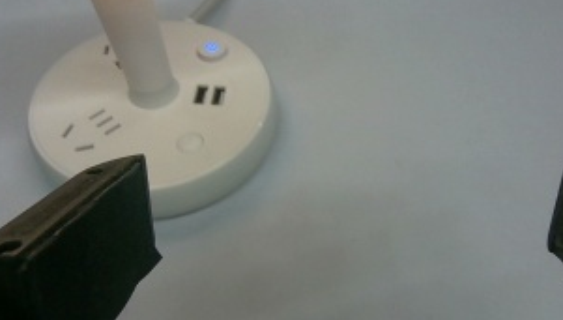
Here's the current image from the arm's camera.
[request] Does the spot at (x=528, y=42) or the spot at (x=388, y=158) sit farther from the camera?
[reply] the spot at (x=528, y=42)
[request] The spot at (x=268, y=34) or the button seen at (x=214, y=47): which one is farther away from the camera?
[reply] the spot at (x=268, y=34)
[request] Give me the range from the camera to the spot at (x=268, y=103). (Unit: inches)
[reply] about 8.0 in
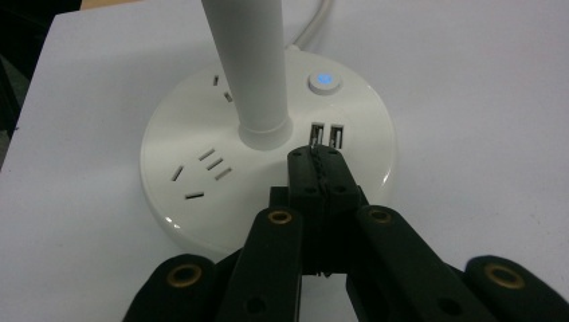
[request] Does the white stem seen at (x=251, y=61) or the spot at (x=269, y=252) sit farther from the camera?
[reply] the white stem seen at (x=251, y=61)
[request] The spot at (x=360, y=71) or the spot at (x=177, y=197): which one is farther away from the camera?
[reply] the spot at (x=360, y=71)
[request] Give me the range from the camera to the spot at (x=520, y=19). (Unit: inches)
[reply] about 8.2 in
